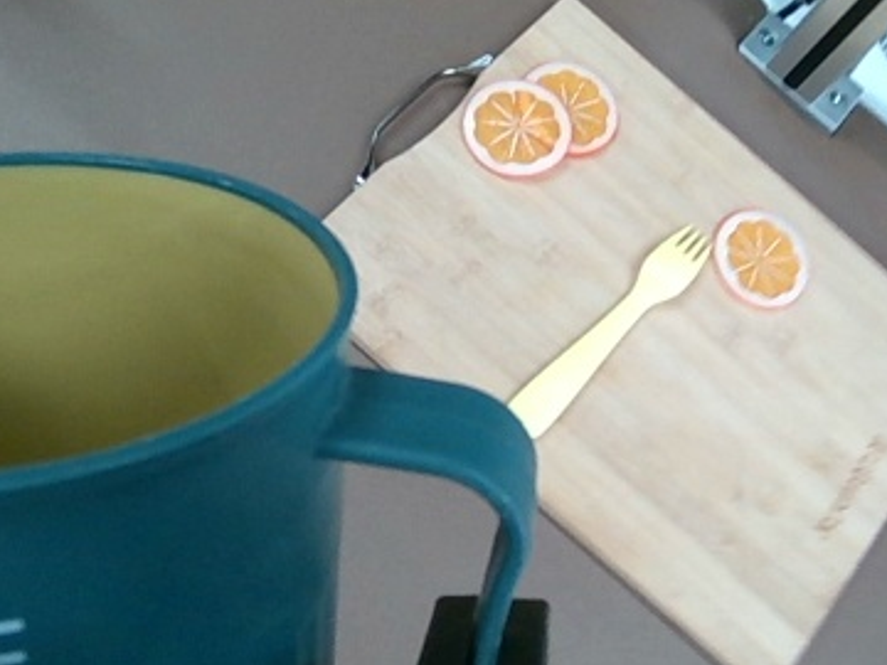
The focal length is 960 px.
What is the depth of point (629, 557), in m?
0.477
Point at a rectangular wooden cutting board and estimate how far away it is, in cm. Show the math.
Pixel: (730, 466)
Edges: (428, 136), (875, 533)
Apparent span = √((875 - 428)² + (533 - 136)²) = 598 px
Real span ≈ 32.2 cm
Depth = focal length · real span / apparent span = 960 · 32.2 / 598 = 51.7 cm
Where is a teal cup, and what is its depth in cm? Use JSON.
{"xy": [62, 405], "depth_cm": 15.3}
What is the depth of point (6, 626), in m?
0.093
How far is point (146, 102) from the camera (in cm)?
49.5
